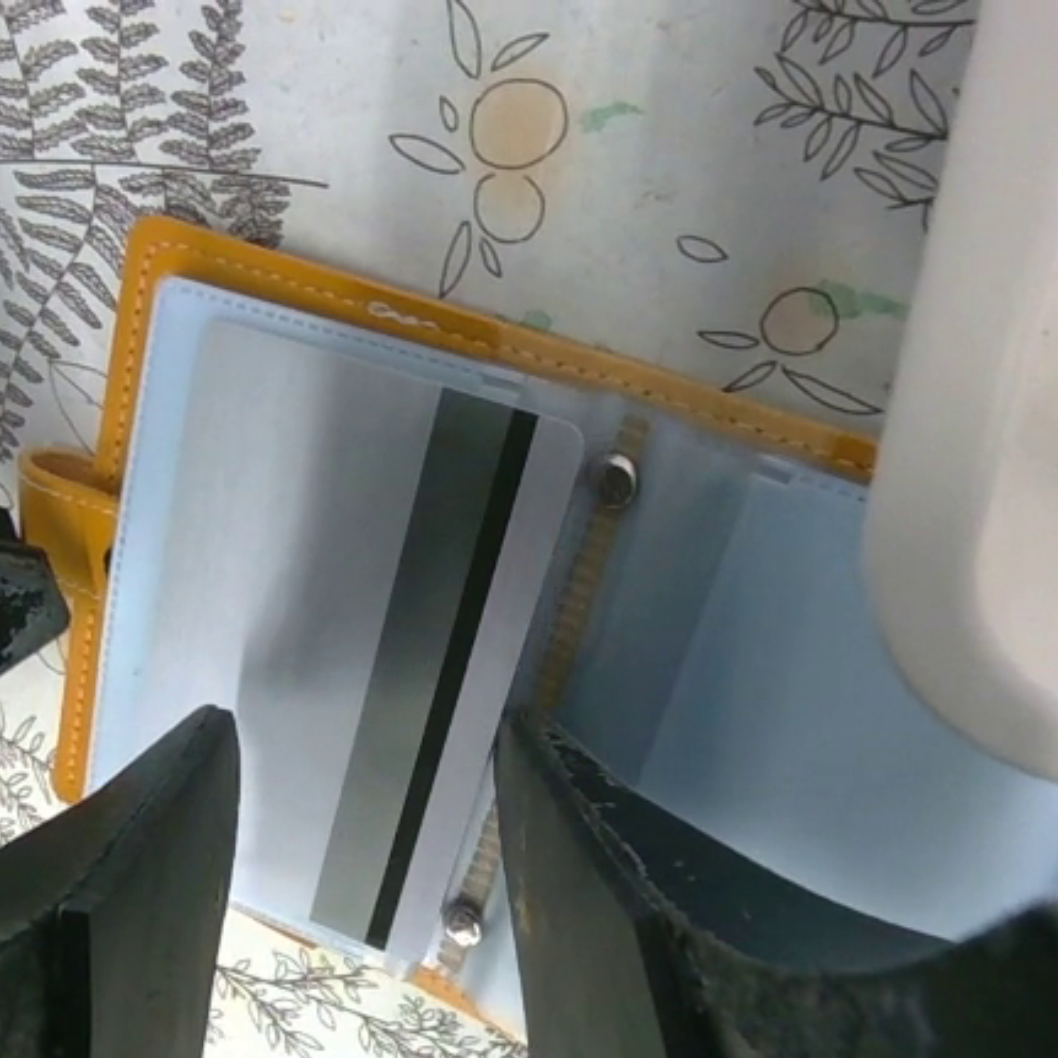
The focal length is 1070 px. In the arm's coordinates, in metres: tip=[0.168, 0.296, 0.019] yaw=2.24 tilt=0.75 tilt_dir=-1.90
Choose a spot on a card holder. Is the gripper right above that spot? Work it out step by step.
Card holder: at (416, 521)
Where the gripper would land: (377, 723)
Gap right in the image ≈ 0.006 m
Gap up in the image ≈ 0.030 m
Image right, in the arm's axes = (cos(yaw), sin(yaw)) = (cos(2.24), sin(2.24)) = (-0.620, 0.784)
Image up, in the arm's axes = (-sin(yaw), cos(yaw)) = (-0.784, -0.620)
Move = gap right · image right + gap up · image up = 0.006 · (-0.620, 0.784) + 0.030 · (-0.784, -0.620) = (-0.027, -0.014) m
New position = tip + move = (0.168, 0.296) + (-0.027, -0.014) = (0.141, 0.282) m
Length of the move = √((-0.027)² + (-0.014)²) = 0.030 m
Lined up (within 0.02 m)? 0.030 ≥ 0.02, so no
